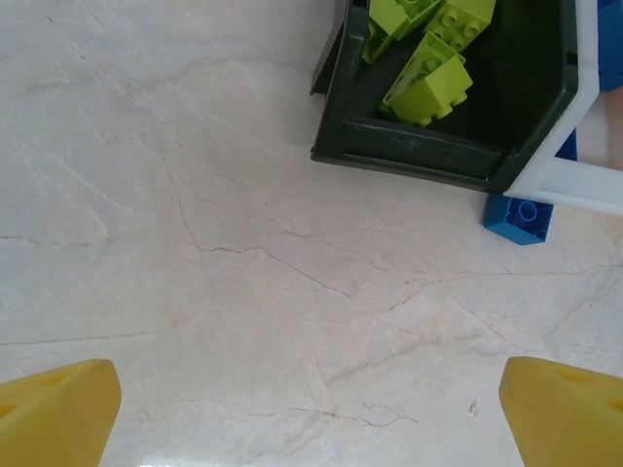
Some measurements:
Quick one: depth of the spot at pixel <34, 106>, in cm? The depth of the spot at pixel <34, 106> is 20.4 cm.
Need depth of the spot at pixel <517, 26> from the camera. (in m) In camera coordinates, the spot at pixel <517, 26> has a depth of 0.220 m.
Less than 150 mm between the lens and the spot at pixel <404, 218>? No
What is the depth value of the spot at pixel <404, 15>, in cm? The spot at pixel <404, 15> has a depth from the camera of 22.3 cm.
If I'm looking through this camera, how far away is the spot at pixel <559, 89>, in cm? In this image, the depth of the spot at pixel <559, 89> is roughly 18.5 cm.
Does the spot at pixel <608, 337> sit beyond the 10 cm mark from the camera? Yes
